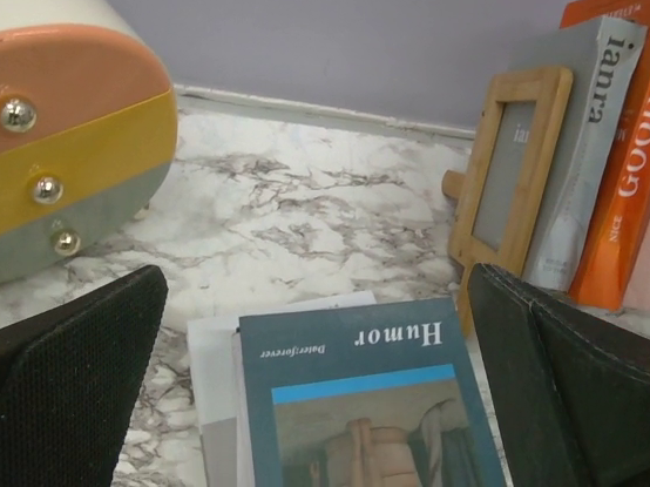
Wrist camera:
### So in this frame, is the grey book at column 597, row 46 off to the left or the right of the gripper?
right

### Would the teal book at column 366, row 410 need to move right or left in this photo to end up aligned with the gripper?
left

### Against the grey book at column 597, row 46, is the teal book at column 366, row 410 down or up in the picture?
down

